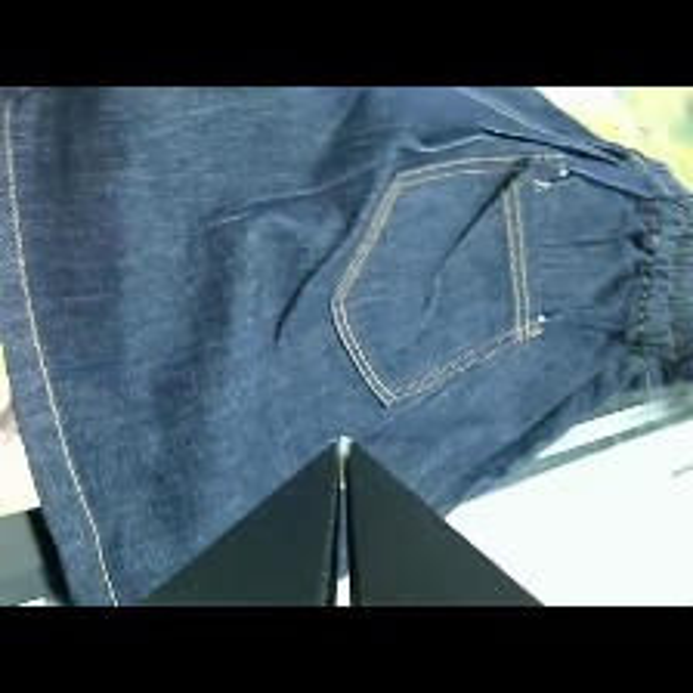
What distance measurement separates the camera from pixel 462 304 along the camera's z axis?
418 mm

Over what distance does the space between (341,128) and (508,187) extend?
120 millimetres

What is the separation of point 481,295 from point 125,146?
0.217 meters

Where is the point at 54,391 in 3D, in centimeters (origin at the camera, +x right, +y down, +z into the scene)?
(-10.5, 1.3, 29.1)

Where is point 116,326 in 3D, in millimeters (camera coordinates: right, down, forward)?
(-84, -13, 301)

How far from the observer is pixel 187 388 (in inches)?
12.41

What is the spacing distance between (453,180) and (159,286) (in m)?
0.183

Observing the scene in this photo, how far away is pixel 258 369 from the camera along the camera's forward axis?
337 mm

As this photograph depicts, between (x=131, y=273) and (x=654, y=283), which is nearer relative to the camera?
(x=131, y=273)

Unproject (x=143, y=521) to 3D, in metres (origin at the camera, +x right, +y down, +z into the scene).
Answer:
(-0.074, 0.068, 0.309)

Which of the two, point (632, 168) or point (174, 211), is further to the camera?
point (632, 168)

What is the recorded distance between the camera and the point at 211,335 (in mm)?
320

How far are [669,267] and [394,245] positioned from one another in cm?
23.2

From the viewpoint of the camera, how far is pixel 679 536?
0.542 meters

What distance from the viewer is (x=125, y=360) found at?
0.997ft

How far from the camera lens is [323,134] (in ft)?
1.181

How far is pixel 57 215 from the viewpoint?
0.957 feet

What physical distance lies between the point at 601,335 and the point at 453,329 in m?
0.131

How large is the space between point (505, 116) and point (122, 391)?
26.8cm

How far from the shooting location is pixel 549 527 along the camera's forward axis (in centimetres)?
46.9

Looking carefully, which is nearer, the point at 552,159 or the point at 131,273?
the point at 131,273
